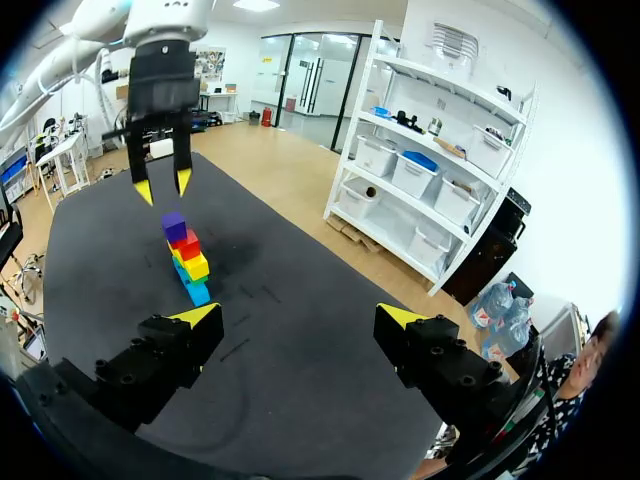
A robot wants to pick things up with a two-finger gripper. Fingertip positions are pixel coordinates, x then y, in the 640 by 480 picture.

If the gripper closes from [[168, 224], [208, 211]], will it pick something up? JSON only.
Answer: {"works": false, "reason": "slips"}

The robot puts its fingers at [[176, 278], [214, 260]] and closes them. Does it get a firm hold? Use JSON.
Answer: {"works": false, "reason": "misses"}

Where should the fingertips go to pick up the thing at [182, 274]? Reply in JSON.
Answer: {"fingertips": [[161, 246], [198, 229]]}

